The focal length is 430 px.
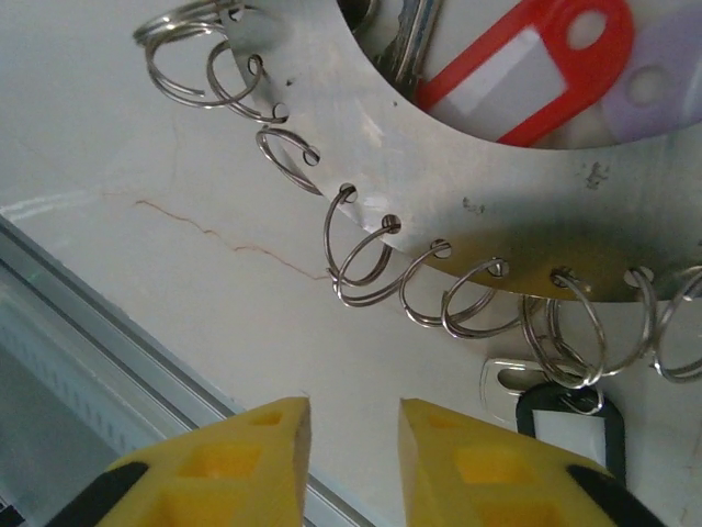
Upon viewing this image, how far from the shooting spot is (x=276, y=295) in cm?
13.6

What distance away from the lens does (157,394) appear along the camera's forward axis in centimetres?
21.1

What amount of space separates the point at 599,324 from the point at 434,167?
4.0cm

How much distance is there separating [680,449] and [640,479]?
13mm

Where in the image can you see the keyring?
(439, 188)

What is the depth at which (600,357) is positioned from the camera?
0.075 m

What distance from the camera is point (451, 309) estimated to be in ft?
0.342

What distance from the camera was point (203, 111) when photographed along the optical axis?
0.122m

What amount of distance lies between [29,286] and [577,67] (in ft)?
0.935

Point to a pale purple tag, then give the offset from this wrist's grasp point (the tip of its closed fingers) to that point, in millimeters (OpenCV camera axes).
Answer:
(658,77), offset (48, -63, -26)

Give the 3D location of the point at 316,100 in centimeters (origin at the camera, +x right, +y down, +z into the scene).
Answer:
(-0.7, -3.4, 9.0)

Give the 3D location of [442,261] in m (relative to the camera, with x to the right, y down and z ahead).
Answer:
(0.019, 0.000, 0.088)

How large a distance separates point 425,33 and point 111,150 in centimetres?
12.1

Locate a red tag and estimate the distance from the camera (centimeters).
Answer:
(527, 66), 7.7 centimeters

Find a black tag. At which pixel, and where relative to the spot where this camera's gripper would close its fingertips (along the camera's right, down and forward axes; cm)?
[565, 434], offset (5.0, 0.7, 0.7)

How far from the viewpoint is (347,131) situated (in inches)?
3.50

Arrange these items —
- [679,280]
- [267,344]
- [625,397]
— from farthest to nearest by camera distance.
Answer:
[267,344]
[625,397]
[679,280]

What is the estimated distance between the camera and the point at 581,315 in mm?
88

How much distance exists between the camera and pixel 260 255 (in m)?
0.133

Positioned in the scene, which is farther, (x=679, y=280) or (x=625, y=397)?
(x=625, y=397)

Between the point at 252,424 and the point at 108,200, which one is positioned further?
the point at 108,200
